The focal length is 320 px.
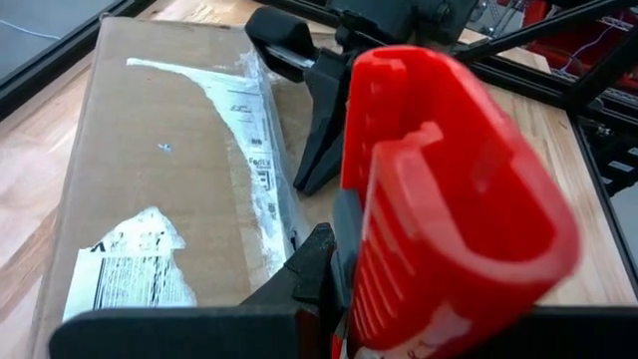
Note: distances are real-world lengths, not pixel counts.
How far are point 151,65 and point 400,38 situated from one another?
17.6 cm

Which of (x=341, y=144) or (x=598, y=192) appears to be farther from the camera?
(x=598, y=192)

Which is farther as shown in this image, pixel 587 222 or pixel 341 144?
pixel 587 222

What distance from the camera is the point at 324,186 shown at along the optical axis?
239 mm

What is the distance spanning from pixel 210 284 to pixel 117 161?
0.092 meters

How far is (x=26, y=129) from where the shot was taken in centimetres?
32.1

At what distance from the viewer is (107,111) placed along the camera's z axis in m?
0.202

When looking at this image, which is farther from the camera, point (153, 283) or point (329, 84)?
point (329, 84)

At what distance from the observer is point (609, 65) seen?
20.13 inches

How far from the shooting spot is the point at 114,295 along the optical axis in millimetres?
150

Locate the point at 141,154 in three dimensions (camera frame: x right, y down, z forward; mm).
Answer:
(-108, -17, 192)

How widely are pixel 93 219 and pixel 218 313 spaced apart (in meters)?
0.168

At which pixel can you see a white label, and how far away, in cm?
[130, 269], 15.8 cm

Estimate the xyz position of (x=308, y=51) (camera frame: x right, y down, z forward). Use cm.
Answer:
(-1.0, -9.7, 23.9)

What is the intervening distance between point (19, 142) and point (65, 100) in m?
0.065

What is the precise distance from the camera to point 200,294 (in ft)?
0.529

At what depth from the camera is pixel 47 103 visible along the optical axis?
344 mm

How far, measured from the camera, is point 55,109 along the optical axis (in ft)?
1.119
